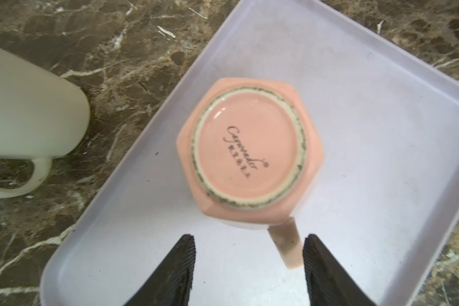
find the forward offset of the red-lined white mug at column 37, row 108 from the fingertips along the gripper's pointing direction Answer: approx. 3.5 in
In the wrist camera image, what side-to-side and up-down translation aligns the tool tip with the red-lined white mug at column 37, row 108? Answer: 6.8 in left, then 1.6 in up
